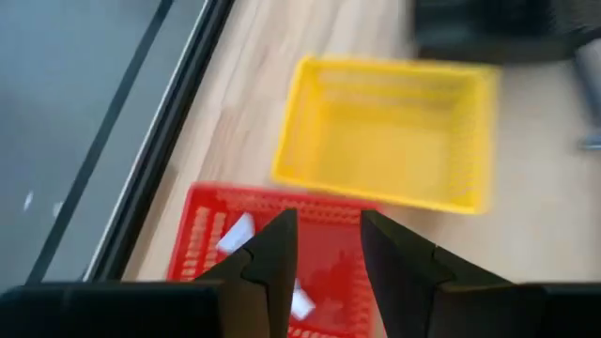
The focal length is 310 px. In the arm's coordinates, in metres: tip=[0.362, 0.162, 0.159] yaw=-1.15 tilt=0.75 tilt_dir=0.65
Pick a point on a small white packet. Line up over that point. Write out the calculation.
Small white packet: at (238, 234)
Going straight down, the gripper lands at: (355, 263)
Offset right in the picture ≈ -0.100 m
Offset up in the picture ≈ 0.025 m
Picture right, in the arm's axes = (cos(yaw), sin(yaw)) = (cos(-1.15), sin(-1.15)) = (0.408, -0.913)
Picture up, in the arm's axes = (-sin(yaw), cos(yaw)) = (0.913, 0.408)
Move = offset right × picture right + offset up × picture up = -0.100 × (0.408, -0.913) + 0.025 × (0.913, 0.408) = (-0.018, 0.102) m
New position = tip + move = (0.362, 0.162) + (-0.018, 0.102) = (0.344, 0.264) m
Length of the move = √((-0.018)² + 0.102²) = 0.104 m
Lined up before the move (within 0.02 m)? 0.104 ≥ 0.02, so no
